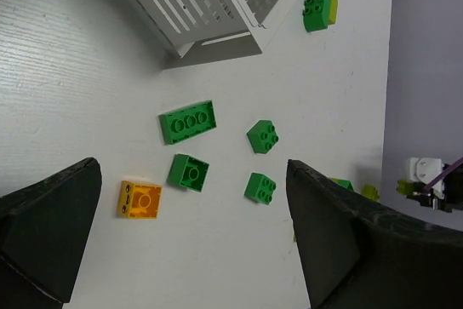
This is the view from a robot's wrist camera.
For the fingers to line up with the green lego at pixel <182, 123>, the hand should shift 1.8 centimetres left.
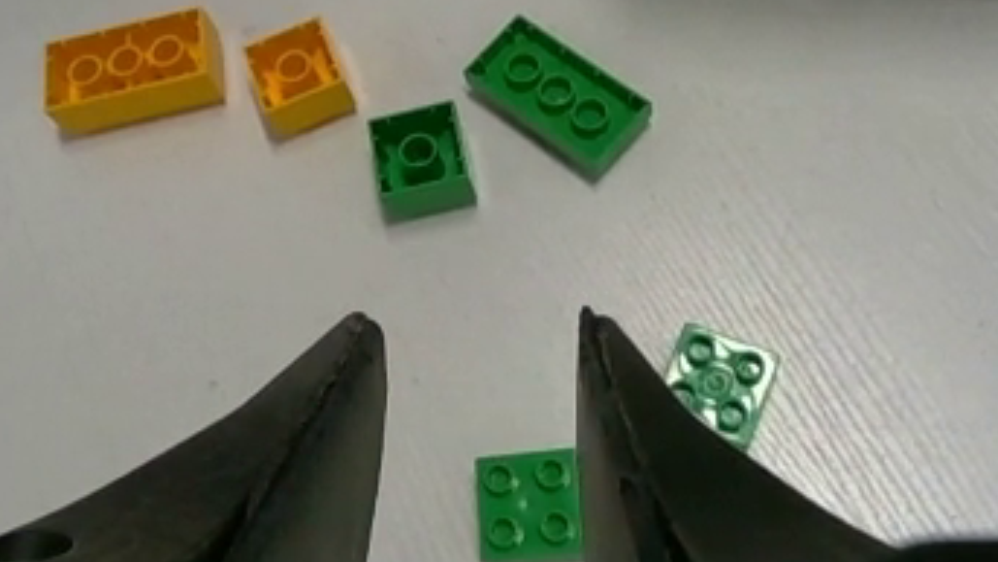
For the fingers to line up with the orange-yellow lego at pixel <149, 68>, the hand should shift 14.0 centimetres left.
